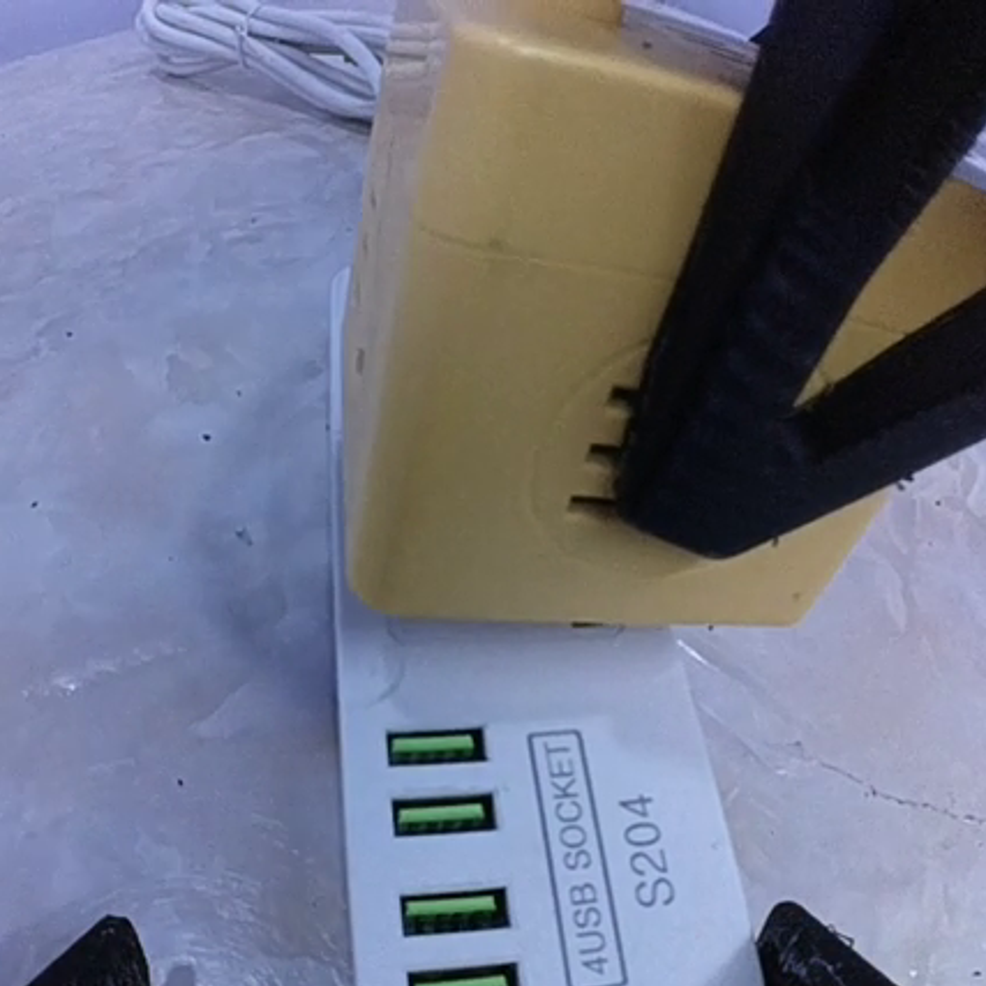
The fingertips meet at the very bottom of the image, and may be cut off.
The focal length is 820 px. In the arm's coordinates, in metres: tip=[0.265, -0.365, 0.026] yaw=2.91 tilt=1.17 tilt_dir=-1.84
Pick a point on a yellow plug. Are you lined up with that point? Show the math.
Yellow plug: at (553, 132)
Going straight down, the gripper lands at: (449, 958)
Gap right in the picture ≈ -0.001 m
Gap up in the picture ≈ 0.033 m
Picture right, in the arm's axes = (cos(yaw), sin(yaw)) = (cos(2.91), sin(2.91)) = (-0.973, 0.230)
Picture up, in the arm's axes = (-sin(yaw), cos(yaw)) = (-0.230, -0.973)
Move = gap right · picture right + gap up · picture up = -0.001 · (-0.973, 0.230) + 0.033 · (-0.230, -0.973) = (-0.007, -0.032) m
Goal = tip + move = (0.265, -0.365) + (-0.007, -0.032) = (0.258, -0.397) m
Length of the move = √((-0.007)² + (-0.032)²) = 0.033 m
Lined up (within 0.02 m)? 0.033 ≥ 0.02, so no
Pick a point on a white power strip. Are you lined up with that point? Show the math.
White power strip: at (553, 924)
Going straight down, the gripper lands at: (449, 958)
Gap right in the picture ≈ 0.011 m
Gap up in the picture ≈ 0.002 m
Picture right, in the arm's axes = (cos(yaw), sin(yaw)) = (cos(2.91), sin(2.91)) = (-0.973, 0.230)
Picture up, in the arm's axes = (-sin(yaw), cos(yaw)) = (-0.230, -0.973)
Move = gap right · picture right + gap up · picture up = 0.011 · (-0.973, 0.230) + 0.002 · (-0.230, -0.973) = (-0.011, 0.001) m
Goal = tip + move = (0.265, -0.365) + (-0.011, 0.001) = (0.254, -0.364) m
Length of the move = √((-0.011)² + 0.001²) = 0.011 m
Lined up (within 0.02 m)? 0.011 < 0.02, so yes
